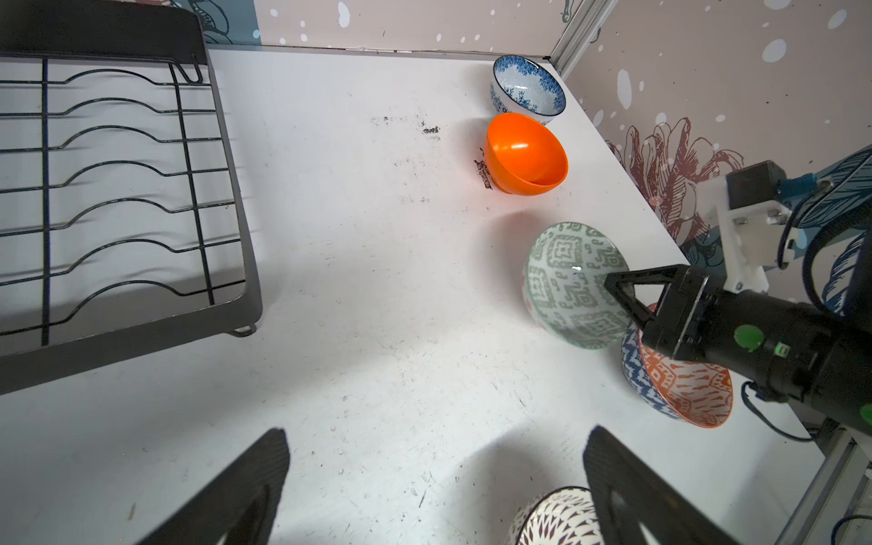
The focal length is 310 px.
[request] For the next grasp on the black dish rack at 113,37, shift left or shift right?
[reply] left
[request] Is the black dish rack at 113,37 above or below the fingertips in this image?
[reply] In the image, the black dish rack at 113,37 is above the fingertips.
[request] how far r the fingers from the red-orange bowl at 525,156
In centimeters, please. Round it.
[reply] The gap is 39 cm.
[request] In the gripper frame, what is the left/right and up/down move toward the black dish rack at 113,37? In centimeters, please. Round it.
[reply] It's 29 cm left and 14 cm up in the gripper's frame.
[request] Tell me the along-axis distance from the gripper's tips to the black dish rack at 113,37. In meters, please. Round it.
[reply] Estimated 0.27 m.
